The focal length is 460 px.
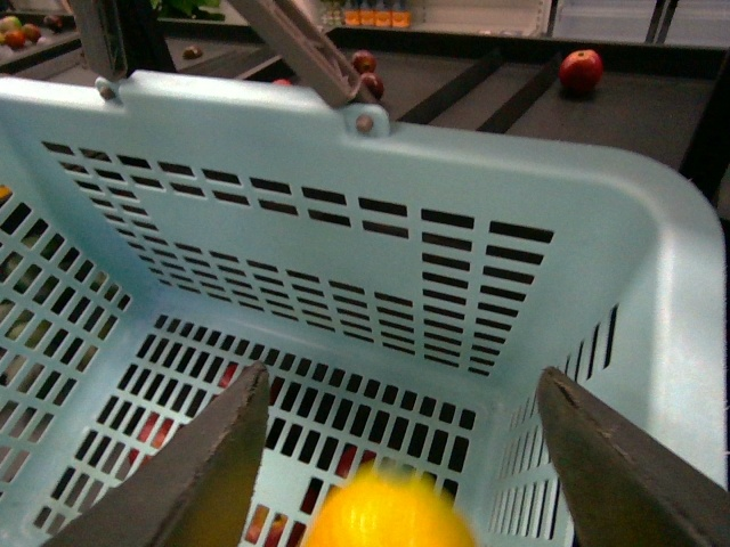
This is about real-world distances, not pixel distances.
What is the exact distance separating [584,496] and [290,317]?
0.919ft

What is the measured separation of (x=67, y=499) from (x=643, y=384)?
0.368 m

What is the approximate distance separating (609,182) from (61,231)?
0.338m

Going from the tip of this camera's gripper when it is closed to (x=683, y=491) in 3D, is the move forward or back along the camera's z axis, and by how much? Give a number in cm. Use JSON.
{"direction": "back", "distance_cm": 3.6}

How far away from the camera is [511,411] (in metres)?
0.303

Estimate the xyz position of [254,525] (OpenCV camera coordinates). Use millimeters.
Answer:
(-71, 160, 292)

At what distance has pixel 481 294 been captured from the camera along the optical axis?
236 mm

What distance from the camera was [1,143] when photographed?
0.268m

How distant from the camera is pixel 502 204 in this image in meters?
0.186

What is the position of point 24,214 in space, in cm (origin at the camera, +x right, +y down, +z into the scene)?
(-23.1, -4.4, 30.5)

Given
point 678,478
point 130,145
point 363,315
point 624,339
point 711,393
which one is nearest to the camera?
point 678,478

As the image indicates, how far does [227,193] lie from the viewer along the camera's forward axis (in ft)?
0.802

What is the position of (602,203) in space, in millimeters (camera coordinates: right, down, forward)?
(88, -28, 167)

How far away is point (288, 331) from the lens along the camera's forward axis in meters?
0.354

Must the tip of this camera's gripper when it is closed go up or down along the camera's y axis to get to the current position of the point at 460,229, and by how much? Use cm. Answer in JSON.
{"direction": "up", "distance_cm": 4.5}

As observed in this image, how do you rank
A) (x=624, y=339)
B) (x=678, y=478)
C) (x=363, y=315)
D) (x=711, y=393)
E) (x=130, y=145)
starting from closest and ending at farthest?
(x=678, y=478) < (x=711, y=393) < (x=624, y=339) < (x=130, y=145) < (x=363, y=315)

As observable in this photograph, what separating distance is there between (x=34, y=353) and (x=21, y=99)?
16.7 centimetres

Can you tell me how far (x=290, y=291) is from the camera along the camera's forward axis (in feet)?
1.019

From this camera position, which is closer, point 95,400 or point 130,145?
point 130,145

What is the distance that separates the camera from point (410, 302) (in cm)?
27.3

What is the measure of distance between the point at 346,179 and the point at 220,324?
21.3 cm

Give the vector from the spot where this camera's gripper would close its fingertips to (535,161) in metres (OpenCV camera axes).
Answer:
(0.057, -0.067, 0.071)

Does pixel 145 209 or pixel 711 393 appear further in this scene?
pixel 145 209

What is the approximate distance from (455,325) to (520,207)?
0.105m

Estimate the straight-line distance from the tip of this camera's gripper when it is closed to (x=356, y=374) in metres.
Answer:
0.240

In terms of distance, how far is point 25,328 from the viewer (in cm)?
30.9

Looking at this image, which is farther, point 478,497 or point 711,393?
point 478,497
